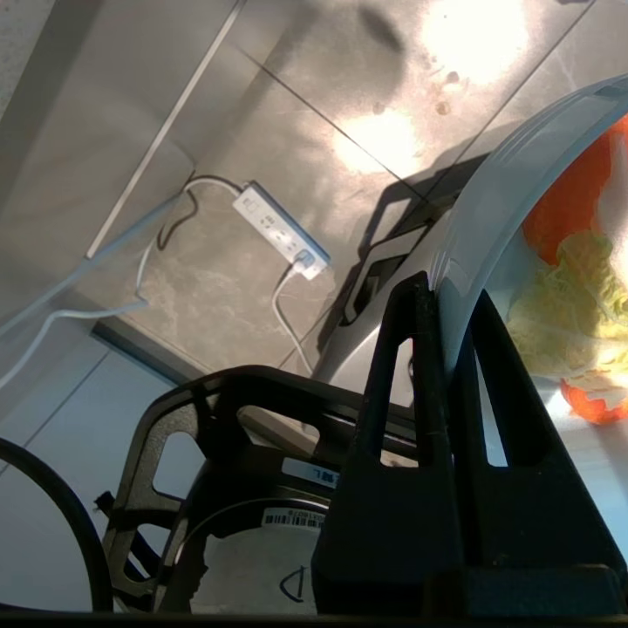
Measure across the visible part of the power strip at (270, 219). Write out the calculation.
Actual span ≈ 20.9 cm
Endpoints: (242, 191), (321, 270)
Apparent span = sqrt((321 - 242)^2 + (270 - 191)^2) = 112 px
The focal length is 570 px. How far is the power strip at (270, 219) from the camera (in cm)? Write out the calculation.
Depth = focal length * actual span / apparent span = 570 * 20.9 / 112 = 106.4 cm
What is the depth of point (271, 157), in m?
1.037
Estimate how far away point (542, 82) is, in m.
0.950
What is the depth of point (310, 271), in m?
1.114
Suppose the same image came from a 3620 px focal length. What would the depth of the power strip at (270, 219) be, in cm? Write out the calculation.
Depth = focal length * actual span / apparent span = 3620 * 20.9 / 112 = 675.5 cm
